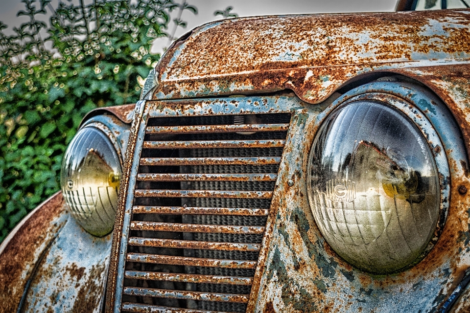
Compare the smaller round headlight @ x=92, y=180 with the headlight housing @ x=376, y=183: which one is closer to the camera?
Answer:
The headlight housing is closest.
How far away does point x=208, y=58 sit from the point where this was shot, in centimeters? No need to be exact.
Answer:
Estimated at 108 cm.
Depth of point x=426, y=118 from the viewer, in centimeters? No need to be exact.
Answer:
Somewhere near 85 cm.
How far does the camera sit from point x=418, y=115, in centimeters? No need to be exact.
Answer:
Depth: 85 cm.
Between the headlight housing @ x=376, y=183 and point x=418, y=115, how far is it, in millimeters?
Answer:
Roughly 95 mm.
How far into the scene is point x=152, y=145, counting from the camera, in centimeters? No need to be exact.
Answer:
Roughly 108 cm.
